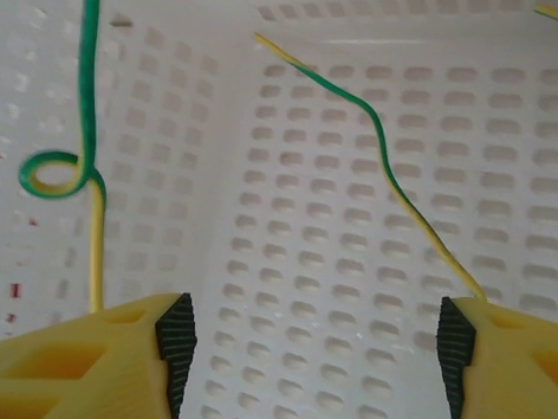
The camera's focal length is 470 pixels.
**Question:** Quick check: fingertips to the basket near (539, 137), along the approach axis, how far?
**Answer:** 2.8 inches

**Question:** For alignment with the basket, is a left correction of the hand required? Yes or no?
**Answer:** no

**Question:** Quick one: in the hand's frame, is the basket up or down from the tool line, and how far?
**Answer:** up 0.3 inches

